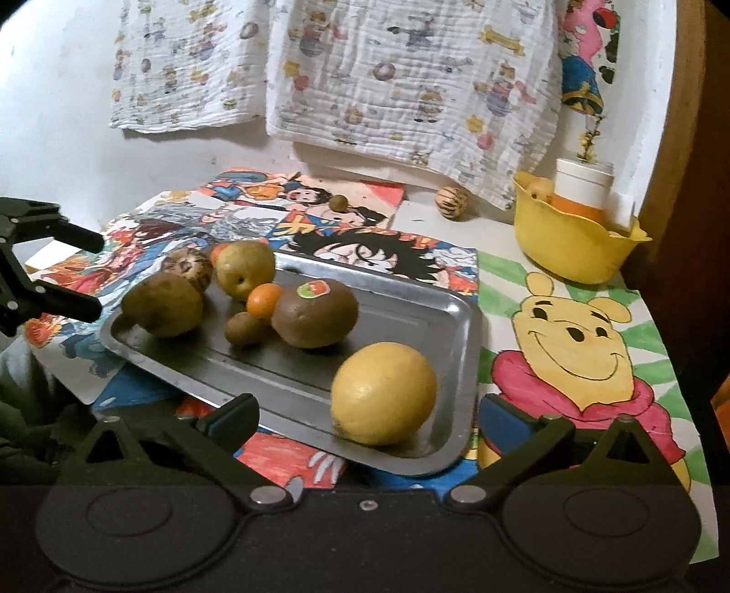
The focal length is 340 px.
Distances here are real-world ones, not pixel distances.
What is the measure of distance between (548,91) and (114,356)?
609 millimetres

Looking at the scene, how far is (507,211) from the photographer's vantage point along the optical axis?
522mm

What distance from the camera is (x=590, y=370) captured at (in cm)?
27.2

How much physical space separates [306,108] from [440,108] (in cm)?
21.0

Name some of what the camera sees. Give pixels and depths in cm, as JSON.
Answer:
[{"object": "metal tray", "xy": [402, 310], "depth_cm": 31.0}, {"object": "yellow bowl", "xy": [570, 247], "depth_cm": 35.3}, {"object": "lemon", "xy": [383, 392], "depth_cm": 16.9}, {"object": "small kiwi", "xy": [243, 329], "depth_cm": 24.3}, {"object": "small brown nut", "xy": [339, 202], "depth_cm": 49.0}, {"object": "stickered kiwi", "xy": [315, 315], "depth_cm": 23.2}]

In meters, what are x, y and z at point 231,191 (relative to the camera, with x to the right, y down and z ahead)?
(-0.236, -0.211, 0.527)

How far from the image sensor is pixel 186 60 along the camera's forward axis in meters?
0.482

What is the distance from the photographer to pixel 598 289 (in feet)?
1.274

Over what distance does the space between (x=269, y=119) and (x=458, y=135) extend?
11.94 inches

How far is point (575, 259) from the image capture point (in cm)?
35.9

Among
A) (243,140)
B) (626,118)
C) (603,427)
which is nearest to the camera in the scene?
(603,427)

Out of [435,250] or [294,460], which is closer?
[294,460]

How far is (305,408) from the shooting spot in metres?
0.215

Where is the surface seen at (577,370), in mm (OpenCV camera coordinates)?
(195, 52, 272)

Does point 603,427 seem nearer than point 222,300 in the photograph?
Yes

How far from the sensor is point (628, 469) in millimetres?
53

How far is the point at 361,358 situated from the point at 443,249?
28.5cm

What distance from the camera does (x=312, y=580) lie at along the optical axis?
0.036 meters
